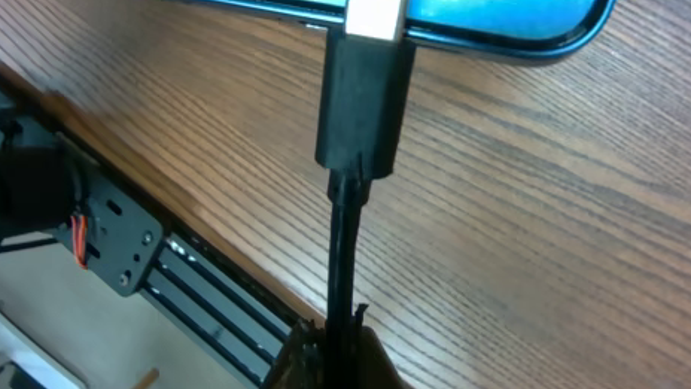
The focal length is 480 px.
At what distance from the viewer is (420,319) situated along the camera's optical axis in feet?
1.05

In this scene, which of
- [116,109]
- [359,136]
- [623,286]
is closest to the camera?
[359,136]

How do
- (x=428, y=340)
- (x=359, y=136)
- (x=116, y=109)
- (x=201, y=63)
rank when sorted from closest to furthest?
(x=359, y=136) → (x=428, y=340) → (x=201, y=63) → (x=116, y=109)

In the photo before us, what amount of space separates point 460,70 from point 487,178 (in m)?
0.07

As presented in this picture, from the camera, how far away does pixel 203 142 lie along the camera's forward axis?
35.7cm

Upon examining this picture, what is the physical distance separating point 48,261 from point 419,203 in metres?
1.66

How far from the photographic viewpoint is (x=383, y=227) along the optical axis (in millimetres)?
321

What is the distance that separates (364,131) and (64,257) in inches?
69.32

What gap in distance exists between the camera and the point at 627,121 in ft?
0.88

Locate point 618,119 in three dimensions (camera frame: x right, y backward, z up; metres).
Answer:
(0.155, -0.271, 0.042)

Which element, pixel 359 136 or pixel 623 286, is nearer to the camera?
pixel 359 136

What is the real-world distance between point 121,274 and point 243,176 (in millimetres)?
120

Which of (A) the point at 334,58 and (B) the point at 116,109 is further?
(B) the point at 116,109

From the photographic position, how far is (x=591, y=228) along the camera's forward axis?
28.2 cm

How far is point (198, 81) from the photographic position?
352 millimetres

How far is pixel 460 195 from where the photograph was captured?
0.30 meters

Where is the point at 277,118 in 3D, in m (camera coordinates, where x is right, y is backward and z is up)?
(-0.047, -0.336, 0.053)

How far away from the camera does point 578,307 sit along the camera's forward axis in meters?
0.29

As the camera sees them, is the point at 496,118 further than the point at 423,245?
No

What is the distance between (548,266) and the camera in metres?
0.29

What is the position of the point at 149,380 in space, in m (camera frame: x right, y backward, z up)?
(-0.604, -1.512, -0.574)

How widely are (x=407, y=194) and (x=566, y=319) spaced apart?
0.398 ft

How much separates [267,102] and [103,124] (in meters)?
0.15
